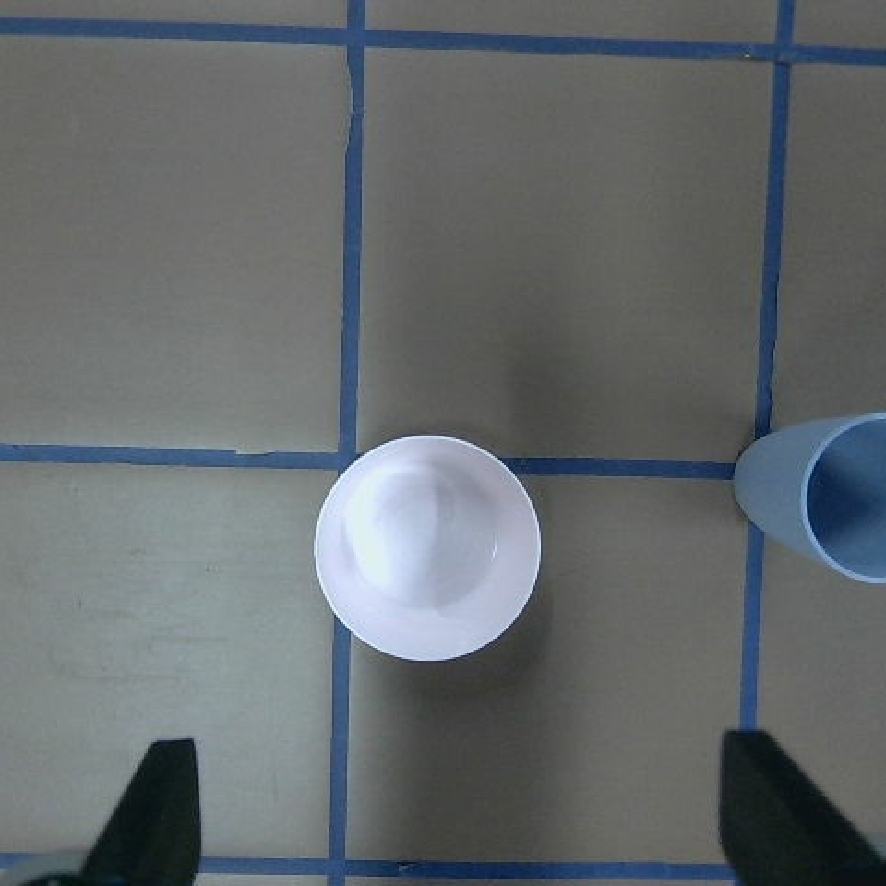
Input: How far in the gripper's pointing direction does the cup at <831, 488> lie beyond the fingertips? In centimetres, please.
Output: About 32.7 cm along the axis.
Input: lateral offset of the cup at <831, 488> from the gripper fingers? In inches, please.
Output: 9.3 in right to line up with the cup at <831, 488>.
